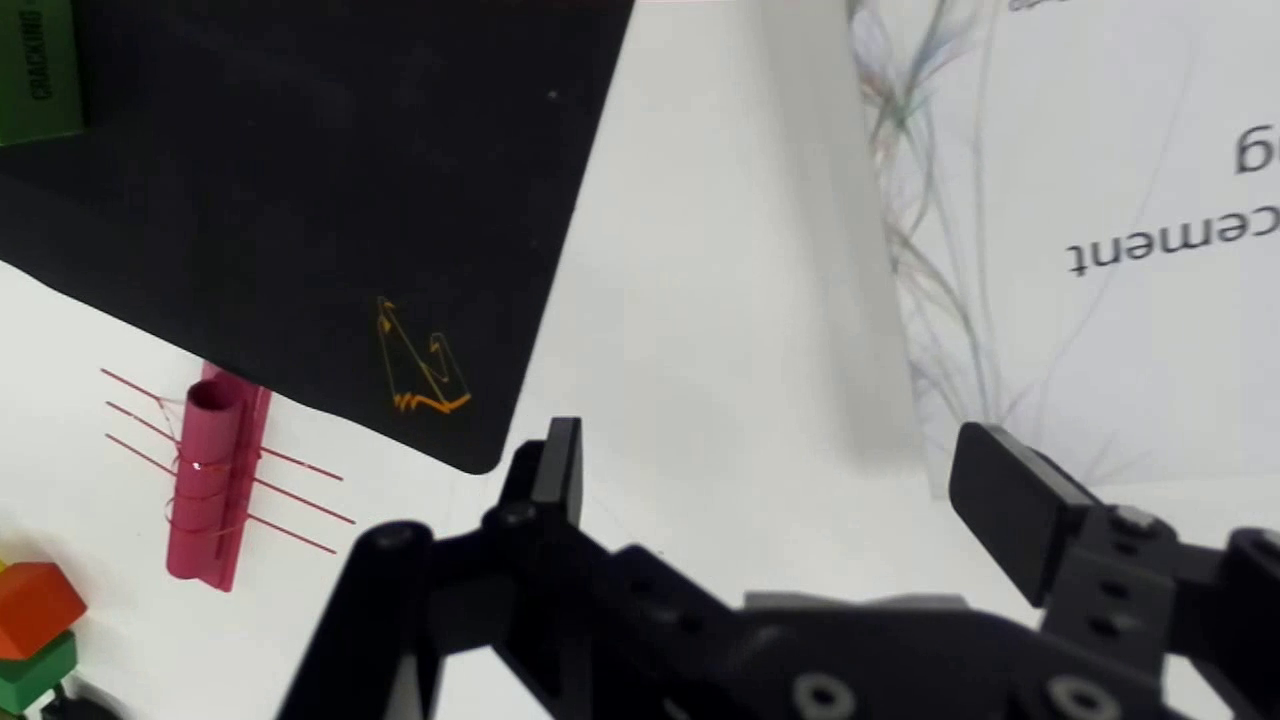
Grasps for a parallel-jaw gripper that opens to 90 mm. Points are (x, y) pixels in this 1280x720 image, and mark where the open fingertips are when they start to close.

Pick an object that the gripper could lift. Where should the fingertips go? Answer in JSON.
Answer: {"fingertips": [[168, 450], [262, 524]]}

